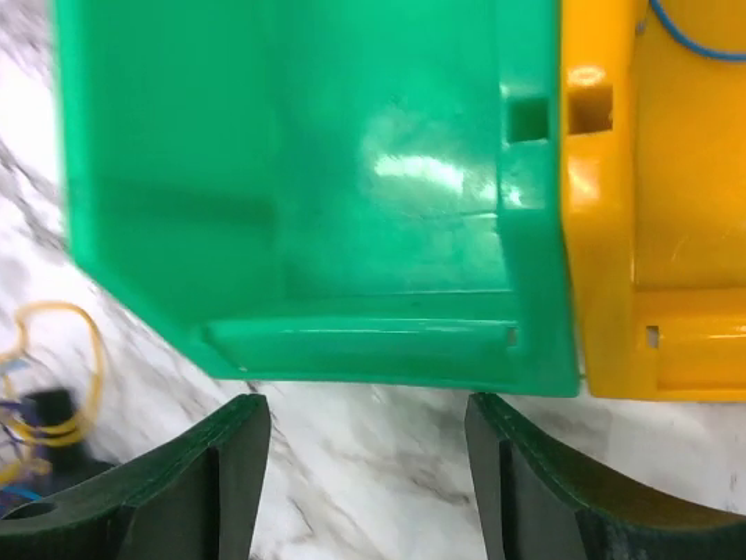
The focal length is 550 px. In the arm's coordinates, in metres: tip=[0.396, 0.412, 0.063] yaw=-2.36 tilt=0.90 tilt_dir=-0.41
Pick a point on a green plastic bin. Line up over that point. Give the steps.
Green plastic bin: pixel (312, 182)
Spot straight below the gripper: (422, 385)
Error right in the image ≈ -0.038 m
Error up in the image ≈ 0.071 m
Image right, in the arm's axes = (cos(yaw), sin(yaw)) = (cos(-2.36), sin(-2.36)) = (-0.710, -0.704)
Image up, in the arm's axes = (-sin(yaw), cos(yaw)) = (0.704, -0.710)
Move = error right × image right + error up × image up = -0.038 × (-0.710, -0.704) + 0.071 × (0.704, -0.710) = (0.077, -0.024) m
Target = tip + move = (0.396, 0.412) + (0.077, -0.024) = (0.473, 0.388) m
Length of the move = √(0.077² + (-0.024)²) = 0.081 m
Lined up before the move (within 0.02 m)? 0.081 ≥ 0.02, so no
